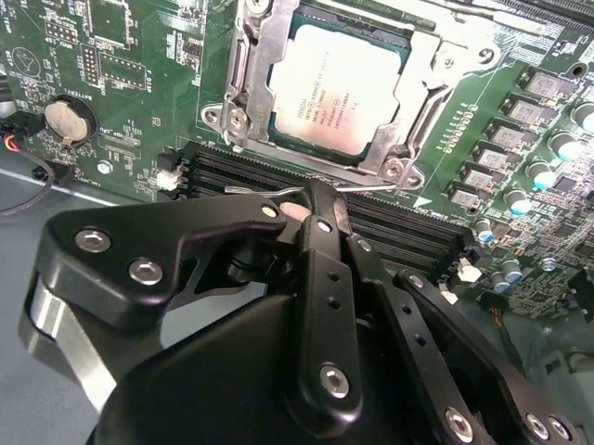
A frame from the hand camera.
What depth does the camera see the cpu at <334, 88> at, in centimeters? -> Around 14.0 centimeters
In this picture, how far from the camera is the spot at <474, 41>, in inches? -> Around 5.0 inches
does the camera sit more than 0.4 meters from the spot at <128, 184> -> No
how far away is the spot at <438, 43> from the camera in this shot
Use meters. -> Around 0.127 meters
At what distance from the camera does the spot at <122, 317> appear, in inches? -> Around 2.6 inches
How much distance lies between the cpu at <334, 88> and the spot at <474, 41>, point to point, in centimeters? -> Around 5.1 centimeters
